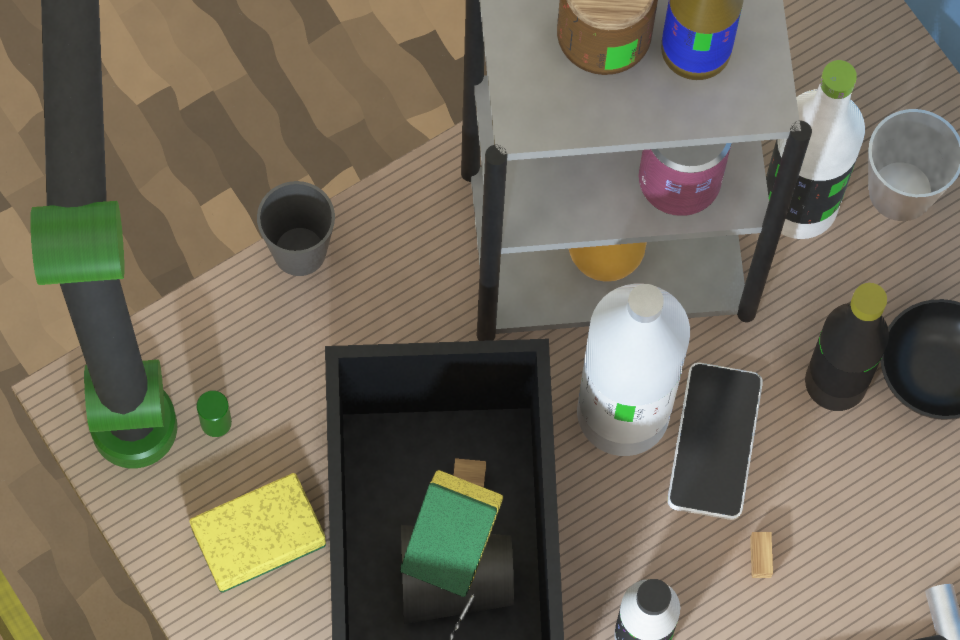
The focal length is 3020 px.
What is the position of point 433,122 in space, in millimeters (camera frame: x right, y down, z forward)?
(-59, -251, 3839)

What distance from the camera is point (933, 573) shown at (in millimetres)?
2809

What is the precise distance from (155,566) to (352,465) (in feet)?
0.675

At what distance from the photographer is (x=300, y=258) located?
2827mm

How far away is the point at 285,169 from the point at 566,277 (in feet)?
3.268

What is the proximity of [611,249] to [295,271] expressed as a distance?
0.304 meters

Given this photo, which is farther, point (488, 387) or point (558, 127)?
point (488, 387)

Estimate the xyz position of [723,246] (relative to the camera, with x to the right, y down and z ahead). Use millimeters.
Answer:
(234, -71, 2899)

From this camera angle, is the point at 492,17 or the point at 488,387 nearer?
the point at 492,17

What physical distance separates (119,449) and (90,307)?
0.371 m

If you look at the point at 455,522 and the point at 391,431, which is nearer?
the point at 455,522

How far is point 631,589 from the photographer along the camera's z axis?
2.685 m

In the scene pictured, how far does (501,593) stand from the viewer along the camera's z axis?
272.6cm

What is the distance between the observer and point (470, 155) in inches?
112.95

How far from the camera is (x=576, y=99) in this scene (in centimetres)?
247.6

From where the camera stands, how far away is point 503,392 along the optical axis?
9.199 ft

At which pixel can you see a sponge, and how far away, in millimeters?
(451, 533), 2656 millimeters

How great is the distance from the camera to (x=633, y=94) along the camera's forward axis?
2.478 meters
